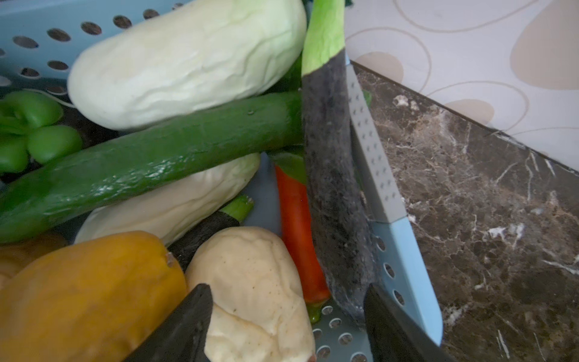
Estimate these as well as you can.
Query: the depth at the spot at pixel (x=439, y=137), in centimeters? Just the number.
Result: 20.8
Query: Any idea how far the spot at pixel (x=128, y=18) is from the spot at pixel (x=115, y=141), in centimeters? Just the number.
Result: 6.0
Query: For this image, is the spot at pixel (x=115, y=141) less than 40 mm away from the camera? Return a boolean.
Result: False
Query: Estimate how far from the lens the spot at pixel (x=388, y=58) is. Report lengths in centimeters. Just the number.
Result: 20.2
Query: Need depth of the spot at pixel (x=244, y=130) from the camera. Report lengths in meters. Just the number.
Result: 0.103
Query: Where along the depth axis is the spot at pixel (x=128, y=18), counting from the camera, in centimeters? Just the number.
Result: 10.3
